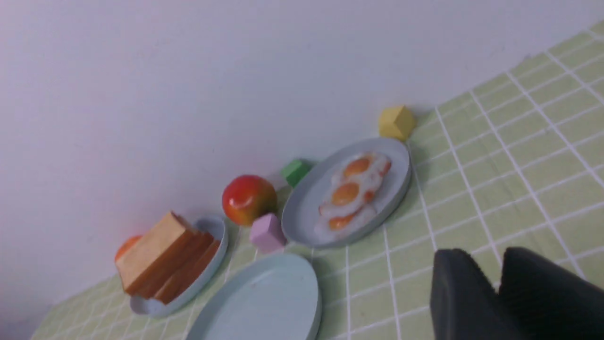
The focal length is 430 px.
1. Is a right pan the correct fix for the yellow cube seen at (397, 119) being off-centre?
Yes
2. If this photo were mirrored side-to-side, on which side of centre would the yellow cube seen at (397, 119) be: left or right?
Left
